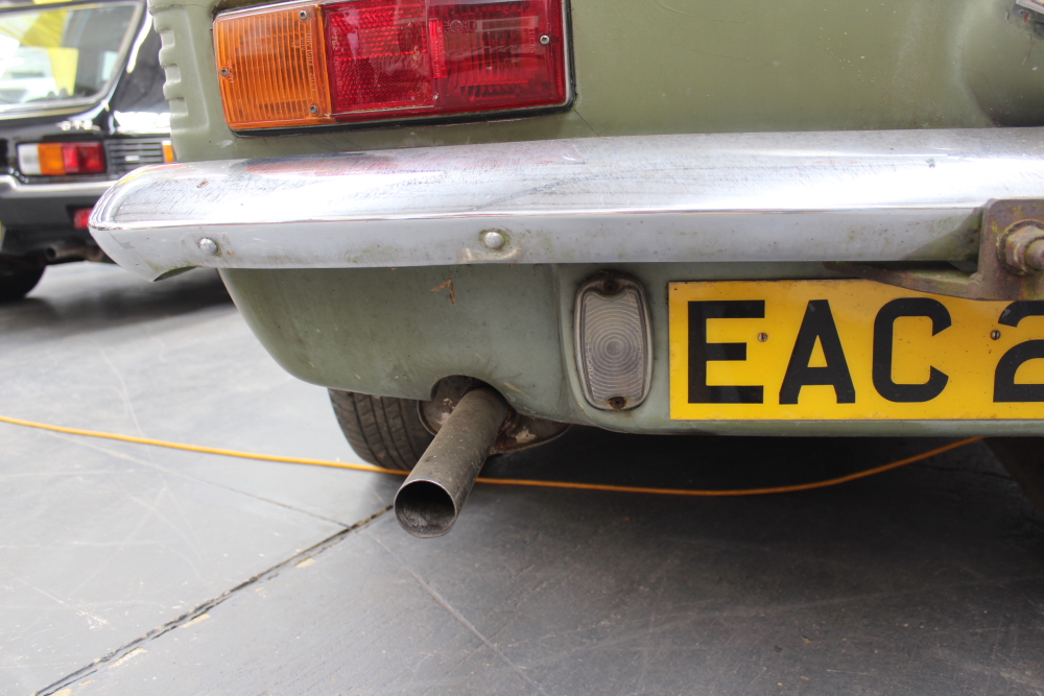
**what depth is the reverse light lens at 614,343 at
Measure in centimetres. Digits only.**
78.7

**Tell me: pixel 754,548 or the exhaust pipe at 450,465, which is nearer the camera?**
exhaust pipe at 450,465

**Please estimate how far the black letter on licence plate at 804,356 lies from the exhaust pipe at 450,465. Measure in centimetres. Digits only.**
28.9

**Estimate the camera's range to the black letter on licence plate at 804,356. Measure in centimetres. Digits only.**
76.7

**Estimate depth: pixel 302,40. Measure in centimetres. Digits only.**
78.0

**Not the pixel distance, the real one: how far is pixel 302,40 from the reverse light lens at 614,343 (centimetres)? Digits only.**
34.3

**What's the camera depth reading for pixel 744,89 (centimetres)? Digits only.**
75.3

